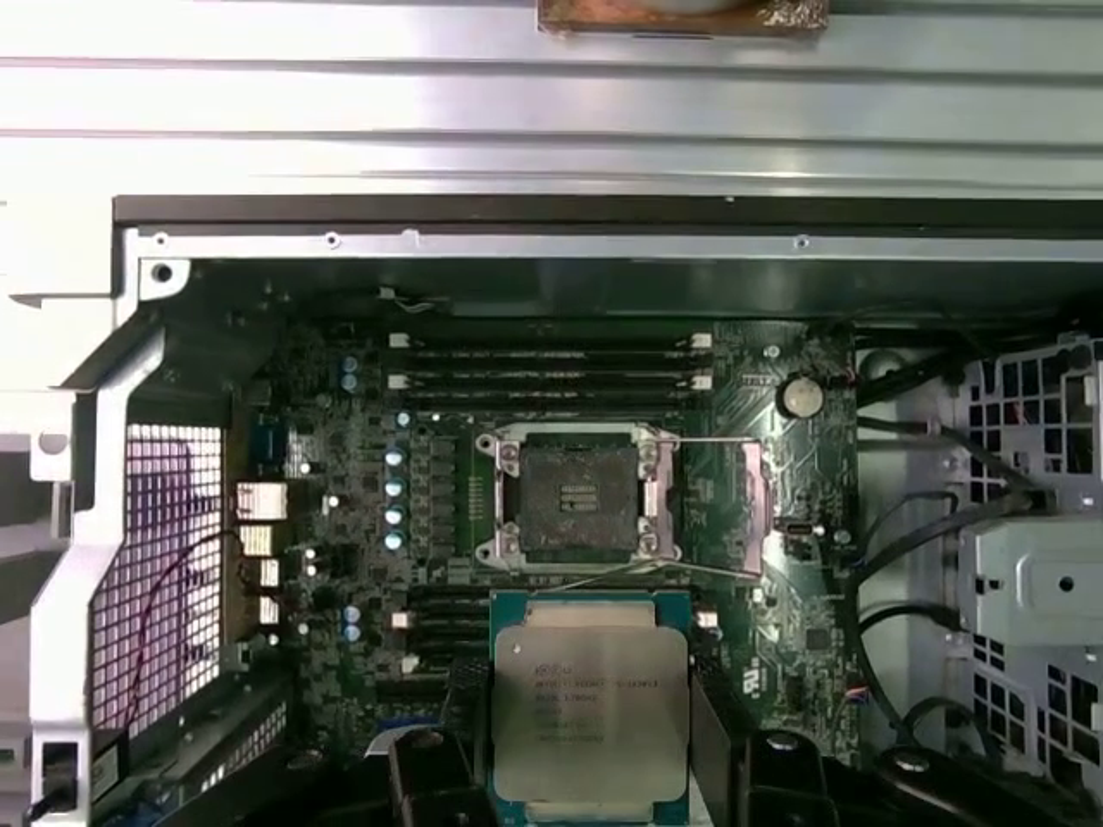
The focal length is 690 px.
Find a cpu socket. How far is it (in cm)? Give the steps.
Location: (579, 486)
Endpoints: (495, 497), (666, 497)
Apparent size = 666 - 495 = 171 px
Real size ≈ 8.5 cm
Depth = focal length × real size / apparent size = 690 × 8.5 / 171 = 34.3 cm
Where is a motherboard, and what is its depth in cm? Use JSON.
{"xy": [469, 460], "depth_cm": 34.5}
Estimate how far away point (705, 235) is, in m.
0.200
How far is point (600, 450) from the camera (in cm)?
34.4
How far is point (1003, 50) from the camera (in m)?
0.376
